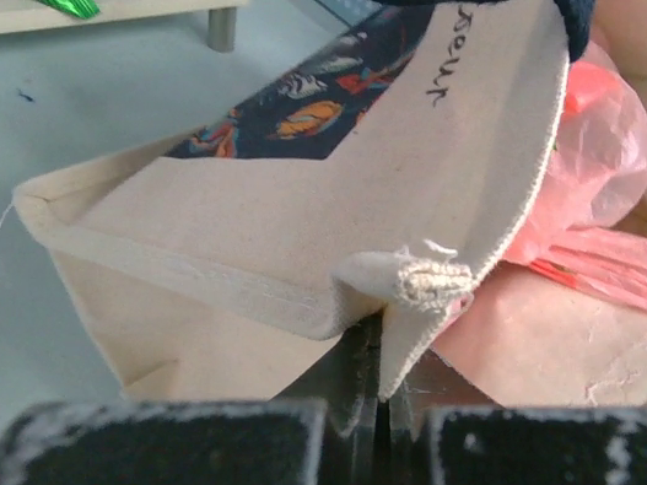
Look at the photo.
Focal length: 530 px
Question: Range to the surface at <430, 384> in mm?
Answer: 86 mm.

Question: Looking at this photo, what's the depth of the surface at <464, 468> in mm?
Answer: 31 mm.

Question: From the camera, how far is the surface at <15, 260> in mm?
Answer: 338 mm.

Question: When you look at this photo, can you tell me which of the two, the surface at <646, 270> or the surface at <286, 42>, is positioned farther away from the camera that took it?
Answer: The surface at <286, 42>.

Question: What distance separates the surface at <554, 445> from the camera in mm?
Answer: 31 mm.

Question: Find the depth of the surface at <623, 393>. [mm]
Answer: 244 mm.

